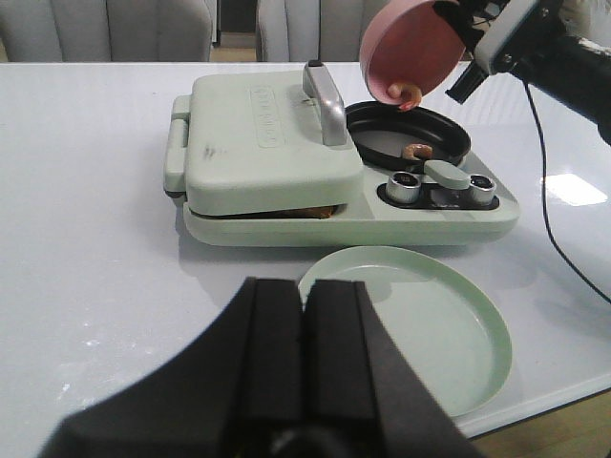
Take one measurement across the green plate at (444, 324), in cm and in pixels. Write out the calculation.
True size ≈ 17.5 cm
Opposite edges: (337, 252), (503, 383)
Apparent size = √((503 − 337)² + (383 − 252)²) = 211 px
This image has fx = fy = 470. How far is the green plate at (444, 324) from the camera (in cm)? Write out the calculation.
Distance from the camera = focal length × true size / apparent size = 470 × 17.5 / 211 = 39.0 cm
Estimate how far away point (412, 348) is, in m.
0.389
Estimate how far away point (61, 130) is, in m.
0.632
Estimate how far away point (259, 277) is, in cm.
44.1
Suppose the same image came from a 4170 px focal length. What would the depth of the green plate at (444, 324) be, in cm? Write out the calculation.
Distance from the camera = focal length × true size / apparent size = 4170 × 17.5 / 211 = 345.9 cm
